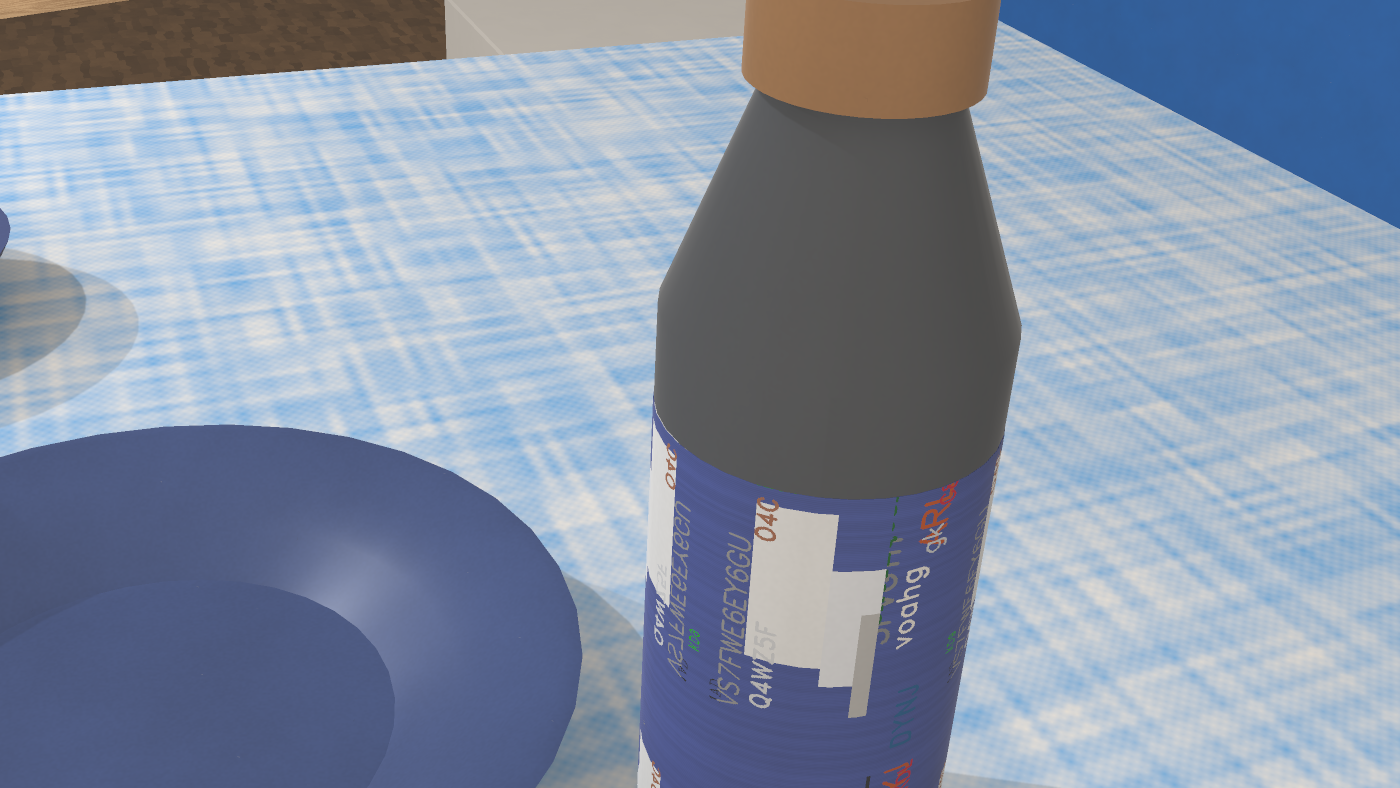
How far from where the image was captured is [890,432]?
0.598 feet

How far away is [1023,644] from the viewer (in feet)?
0.987

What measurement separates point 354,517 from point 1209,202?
1.073 ft

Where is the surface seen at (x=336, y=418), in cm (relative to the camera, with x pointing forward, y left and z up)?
(36.1, 8.7, -0.6)

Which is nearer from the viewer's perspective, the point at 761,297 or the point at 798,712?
the point at 761,297

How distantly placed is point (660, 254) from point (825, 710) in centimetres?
26.2

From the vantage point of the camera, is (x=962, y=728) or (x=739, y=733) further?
(x=962, y=728)

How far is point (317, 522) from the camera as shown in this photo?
1.000ft

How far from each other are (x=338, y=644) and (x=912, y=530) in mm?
136

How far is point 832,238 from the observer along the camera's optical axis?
0.579 ft

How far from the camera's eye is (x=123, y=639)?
0.282 m

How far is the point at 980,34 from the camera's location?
0.563 ft

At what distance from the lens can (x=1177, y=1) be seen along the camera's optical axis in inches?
96.64

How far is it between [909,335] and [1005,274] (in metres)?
0.020

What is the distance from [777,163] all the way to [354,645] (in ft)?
0.489

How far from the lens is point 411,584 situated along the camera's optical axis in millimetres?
291

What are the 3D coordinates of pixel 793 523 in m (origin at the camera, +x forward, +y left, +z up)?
(0.189, -0.012, -0.016)

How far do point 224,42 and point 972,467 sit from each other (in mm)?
3623

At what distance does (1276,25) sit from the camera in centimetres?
233.8

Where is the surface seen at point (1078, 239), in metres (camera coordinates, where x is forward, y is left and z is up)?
(0.475, -0.119, 0.049)

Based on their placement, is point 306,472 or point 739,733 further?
point 306,472

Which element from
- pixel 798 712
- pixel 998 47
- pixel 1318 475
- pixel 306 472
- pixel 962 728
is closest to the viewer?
pixel 798 712

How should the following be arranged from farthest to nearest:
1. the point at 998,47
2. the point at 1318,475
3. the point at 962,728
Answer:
the point at 998,47
the point at 1318,475
the point at 962,728
